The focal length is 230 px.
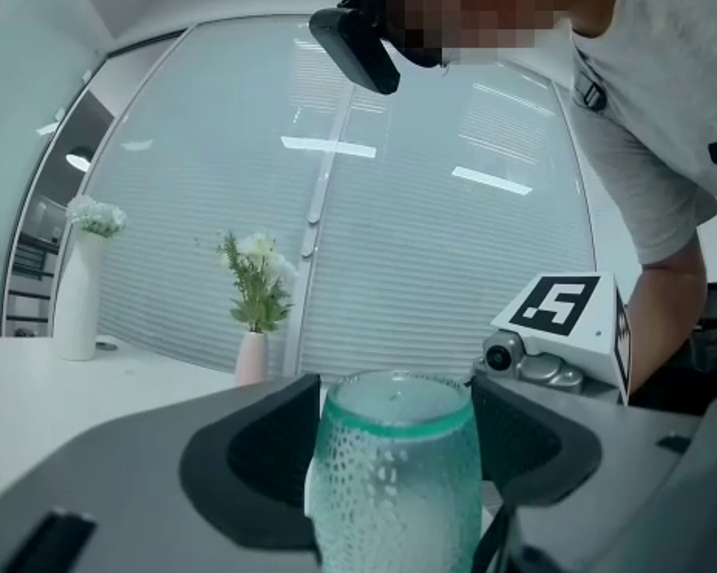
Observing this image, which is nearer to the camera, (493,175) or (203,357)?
(203,357)

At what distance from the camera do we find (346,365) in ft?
1.961

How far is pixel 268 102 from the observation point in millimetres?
675

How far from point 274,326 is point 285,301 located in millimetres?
57

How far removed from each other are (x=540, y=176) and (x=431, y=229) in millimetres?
547

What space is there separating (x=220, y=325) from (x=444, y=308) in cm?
60.9

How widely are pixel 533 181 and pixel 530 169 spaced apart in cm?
5.7

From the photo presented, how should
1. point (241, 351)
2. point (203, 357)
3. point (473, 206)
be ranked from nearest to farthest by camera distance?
point (241, 351), point (203, 357), point (473, 206)

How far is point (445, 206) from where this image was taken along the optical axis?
2.123ft

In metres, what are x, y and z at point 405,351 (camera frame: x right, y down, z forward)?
(0.123, 0.176, 0.603)

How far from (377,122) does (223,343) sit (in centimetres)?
81.8

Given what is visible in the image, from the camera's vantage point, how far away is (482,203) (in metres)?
0.652

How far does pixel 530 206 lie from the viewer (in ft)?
2.153

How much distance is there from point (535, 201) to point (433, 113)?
1.650 feet

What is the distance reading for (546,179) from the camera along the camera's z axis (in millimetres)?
671

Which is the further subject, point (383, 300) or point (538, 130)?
point (538, 130)

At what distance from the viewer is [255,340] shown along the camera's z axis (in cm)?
39.5

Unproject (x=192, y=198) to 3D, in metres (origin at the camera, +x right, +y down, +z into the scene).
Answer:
(-0.522, -0.260, 0.631)

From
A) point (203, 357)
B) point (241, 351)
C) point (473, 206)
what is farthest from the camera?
point (473, 206)

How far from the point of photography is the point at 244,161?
647 mm

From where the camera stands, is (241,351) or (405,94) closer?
(241,351)

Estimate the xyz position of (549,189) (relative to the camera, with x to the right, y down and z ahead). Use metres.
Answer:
(0.729, -0.377, 0.667)

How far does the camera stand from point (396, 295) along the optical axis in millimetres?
617
